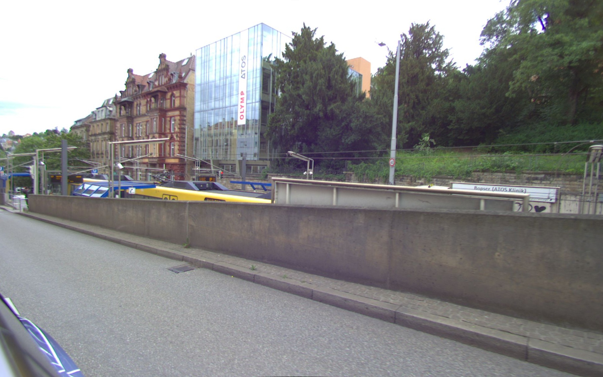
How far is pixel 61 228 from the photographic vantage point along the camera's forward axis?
503 inches

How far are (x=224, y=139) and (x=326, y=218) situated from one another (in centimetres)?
3574

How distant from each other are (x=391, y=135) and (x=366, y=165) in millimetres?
3096

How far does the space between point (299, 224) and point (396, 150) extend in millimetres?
31410

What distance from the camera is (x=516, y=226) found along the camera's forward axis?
3171mm

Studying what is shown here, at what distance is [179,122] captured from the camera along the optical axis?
46297 mm

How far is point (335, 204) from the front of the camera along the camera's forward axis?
4.62 metres

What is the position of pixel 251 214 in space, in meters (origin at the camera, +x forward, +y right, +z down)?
(5.85, -0.85, 0.50)

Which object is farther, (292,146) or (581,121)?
(292,146)

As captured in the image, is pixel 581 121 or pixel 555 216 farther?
pixel 581 121

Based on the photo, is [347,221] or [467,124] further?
[467,124]

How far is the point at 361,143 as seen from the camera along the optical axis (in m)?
27.2

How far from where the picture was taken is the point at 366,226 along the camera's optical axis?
14.1 feet

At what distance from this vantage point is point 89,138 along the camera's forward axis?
75.0m

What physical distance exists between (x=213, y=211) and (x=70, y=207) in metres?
11.0

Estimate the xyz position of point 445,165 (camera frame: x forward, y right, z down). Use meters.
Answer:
(23.14, 10.97, -1.61)

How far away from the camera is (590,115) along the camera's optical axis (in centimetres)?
2382

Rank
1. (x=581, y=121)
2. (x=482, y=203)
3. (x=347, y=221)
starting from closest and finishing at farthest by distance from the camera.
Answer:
(x=482, y=203)
(x=347, y=221)
(x=581, y=121)

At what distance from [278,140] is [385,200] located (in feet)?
93.6

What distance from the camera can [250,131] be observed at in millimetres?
35106

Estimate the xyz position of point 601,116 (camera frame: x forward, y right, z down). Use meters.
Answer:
(23.22, 22.60, -5.10)

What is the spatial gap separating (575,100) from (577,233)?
29.2 metres

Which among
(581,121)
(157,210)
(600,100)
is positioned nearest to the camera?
(157,210)
